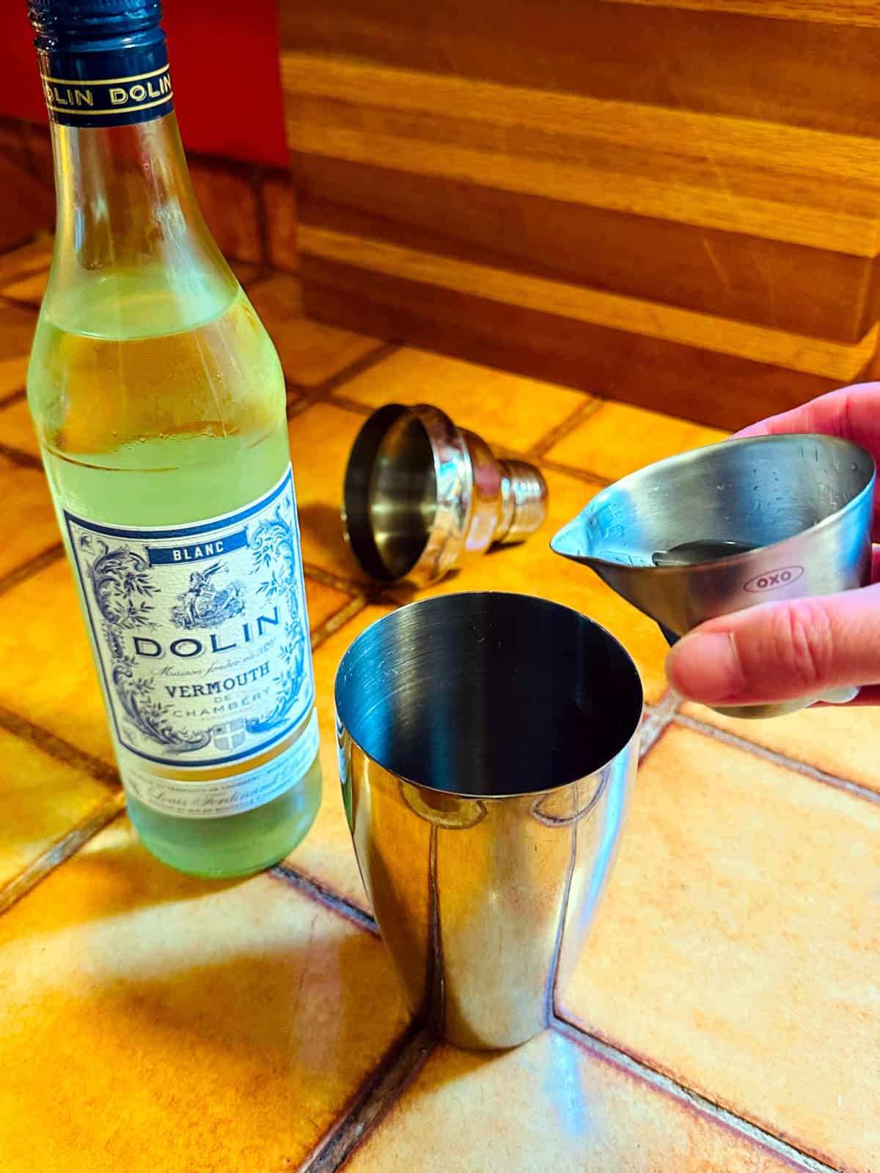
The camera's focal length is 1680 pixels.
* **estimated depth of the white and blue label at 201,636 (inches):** 22.7
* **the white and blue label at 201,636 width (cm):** 7.4
